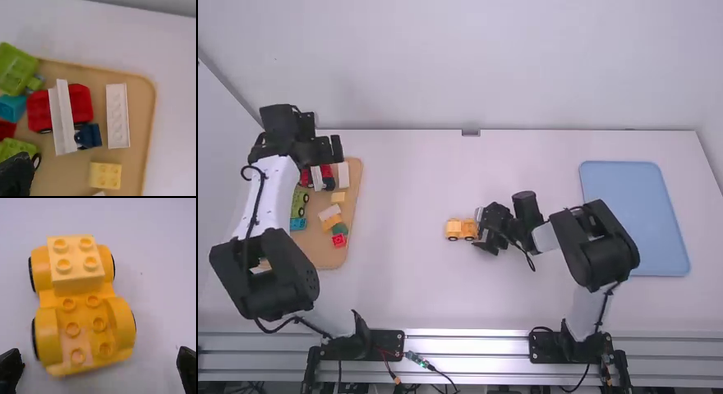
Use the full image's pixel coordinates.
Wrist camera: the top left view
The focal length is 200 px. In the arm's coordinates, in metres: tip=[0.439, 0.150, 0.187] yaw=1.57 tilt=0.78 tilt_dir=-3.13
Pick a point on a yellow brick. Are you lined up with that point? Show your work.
Yellow brick: pixel (106, 175)
Spot straight below the gripper: (131, 159)
Error right in the image ~ -0.035 m
Error up in the image ~ -0.019 m
Image right, in the arm's axes = (cos(yaw), sin(yaw)) = (cos(1.57), sin(1.57)) = (0.001, 1.000)
Image up, in the arm's axes = (-sin(yaw), cos(yaw)) = (-1.000, 0.001)
Move = error right * image right + error up * image up = -0.035 * (0.001, 1.000) + (-0.019) * (-1.000, 0.001) = (0.019, -0.035) m
Target = tip + move = (0.439, 0.150) + (0.019, -0.035) = (0.458, 0.115) m
Length of the move = sqrt(0.019**2 + (-0.035)**2) = 0.040 m
Lined up (within 0.02 m)? 0.040 >= 0.02, so no
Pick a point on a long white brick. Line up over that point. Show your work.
Long white brick: pixel (118, 115)
Spot straight below the gripper: (131, 159)
Error right in the image ~ -0.019 m
Error up in the image ~ 0.064 m
Image right, in the arm's axes = (cos(yaw), sin(yaw)) = (cos(1.57), sin(1.57)) = (0.001, 1.000)
Image up, in the arm's axes = (-sin(yaw), cos(yaw)) = (-1.000, 0.001)
Move = error right * image right + error up * image up = -0.019 * (0.001, 1.000) + 0.064 * (-1.000, 0.001) = (-0.064, -0.019) m
Target = tip + move = (0.439, 0.150) + (-0.064, -0.019) = (0.375, 0.131) m
Length of the move = sqrt((-0.064)**2 + (-0.019)**2) = 0.067 m
Lined up already (within 0.02 m)? 0.067 >= 0.02, so no
